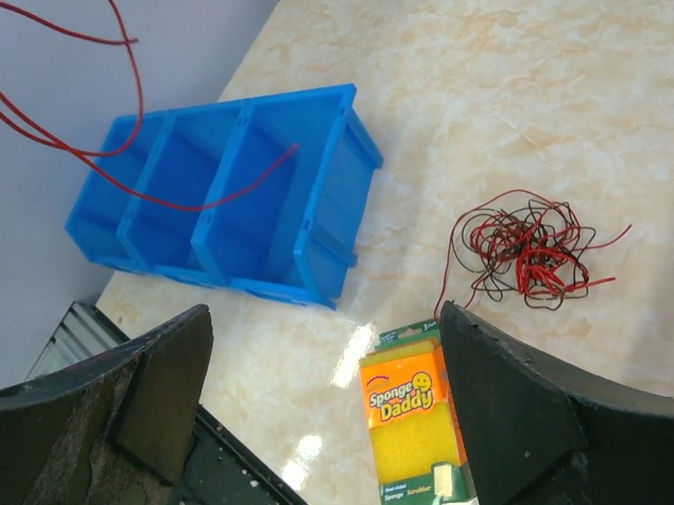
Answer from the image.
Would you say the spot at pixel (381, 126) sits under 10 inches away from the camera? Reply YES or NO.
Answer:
NO
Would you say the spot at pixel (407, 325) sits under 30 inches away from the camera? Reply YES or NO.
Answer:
YES
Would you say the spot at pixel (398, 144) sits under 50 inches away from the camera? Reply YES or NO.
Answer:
YES
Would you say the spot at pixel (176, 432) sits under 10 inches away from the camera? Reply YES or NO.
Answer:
YES
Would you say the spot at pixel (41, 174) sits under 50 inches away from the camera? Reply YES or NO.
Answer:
YES
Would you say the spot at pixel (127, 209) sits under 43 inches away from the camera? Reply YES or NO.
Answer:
YES
